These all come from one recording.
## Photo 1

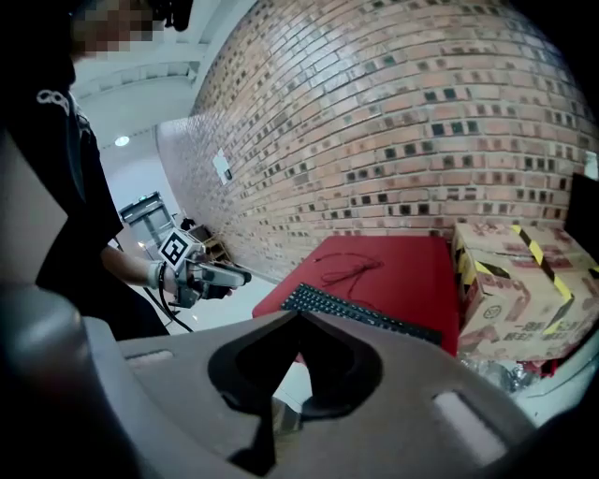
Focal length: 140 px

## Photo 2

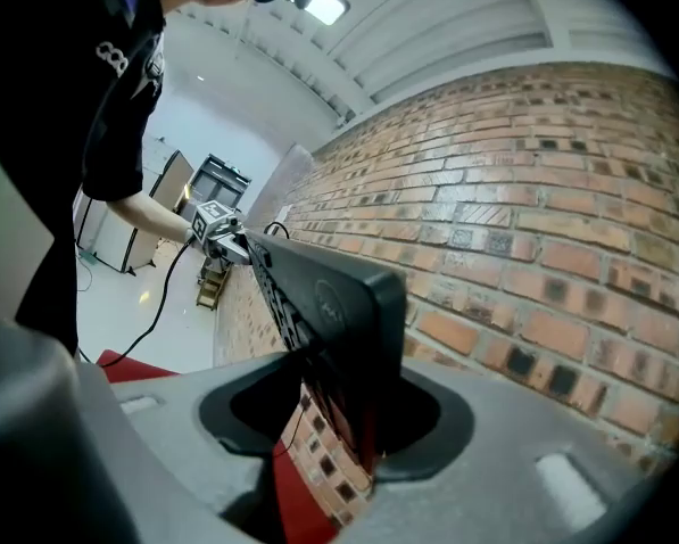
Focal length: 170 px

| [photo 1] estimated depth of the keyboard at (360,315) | 32 cm. |
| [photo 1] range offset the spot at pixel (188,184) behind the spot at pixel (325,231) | 147 cm. |
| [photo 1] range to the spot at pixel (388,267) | 46 cm. |
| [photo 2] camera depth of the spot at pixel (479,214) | 29 cm. |
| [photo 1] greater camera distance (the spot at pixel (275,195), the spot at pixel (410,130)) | The spot at pixel (275,195). |
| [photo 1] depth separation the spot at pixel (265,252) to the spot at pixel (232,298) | 29 cm. |
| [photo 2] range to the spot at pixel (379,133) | 78 cm. |
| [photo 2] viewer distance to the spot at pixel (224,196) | 495 cm. |
